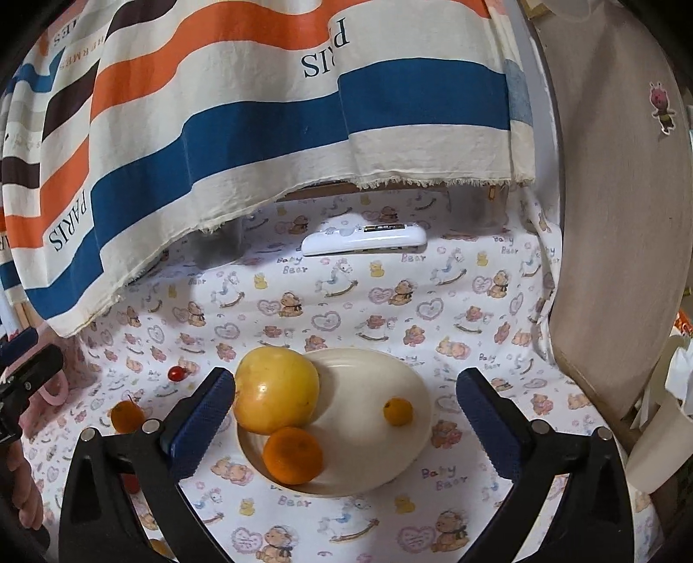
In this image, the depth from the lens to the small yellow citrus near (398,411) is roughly 22.8 cm.
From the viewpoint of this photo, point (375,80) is 17.6 cm away.
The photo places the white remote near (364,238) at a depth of 28.0 cm.
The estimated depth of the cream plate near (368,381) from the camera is 29.0 cm.
